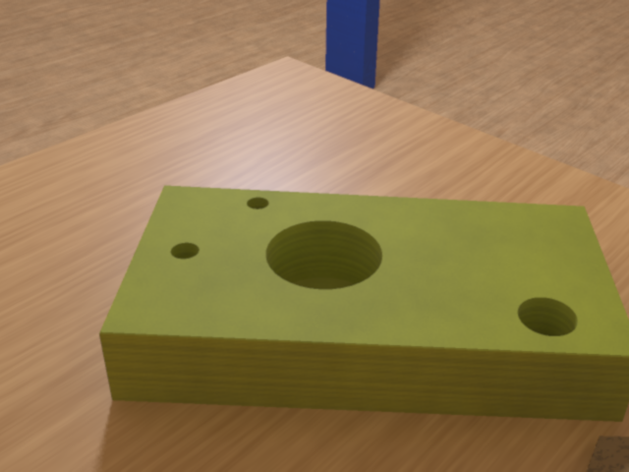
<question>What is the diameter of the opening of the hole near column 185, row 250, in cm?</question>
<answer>About 1.2 cm</answer>
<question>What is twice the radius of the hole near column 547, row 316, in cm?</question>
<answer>About 2.4 cm</answer>
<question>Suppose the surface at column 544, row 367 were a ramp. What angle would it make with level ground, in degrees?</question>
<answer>About 90 deg</answer>
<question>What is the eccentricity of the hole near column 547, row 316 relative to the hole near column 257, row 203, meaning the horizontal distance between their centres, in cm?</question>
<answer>About 14.3 cm</answer>
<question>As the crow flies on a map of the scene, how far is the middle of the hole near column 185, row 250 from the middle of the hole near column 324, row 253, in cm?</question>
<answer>About 5.9 cm</answer>
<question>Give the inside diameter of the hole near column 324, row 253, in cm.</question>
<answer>About 5.0 cm</answer>
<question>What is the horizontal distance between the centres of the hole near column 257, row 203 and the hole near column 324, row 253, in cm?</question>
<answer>About 5.0 cm</answer>
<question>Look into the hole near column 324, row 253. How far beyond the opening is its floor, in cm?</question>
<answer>About 3.3 cm</answer>
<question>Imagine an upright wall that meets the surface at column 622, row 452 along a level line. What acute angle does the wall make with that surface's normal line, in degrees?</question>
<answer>About 28 deg</answer>
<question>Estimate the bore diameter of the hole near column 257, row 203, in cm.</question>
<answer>About 1.0 cm</answer>
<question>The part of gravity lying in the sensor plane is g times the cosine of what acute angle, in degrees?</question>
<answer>About 35 deg</answer>
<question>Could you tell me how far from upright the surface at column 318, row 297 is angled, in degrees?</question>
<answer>About 90 deg</answer>
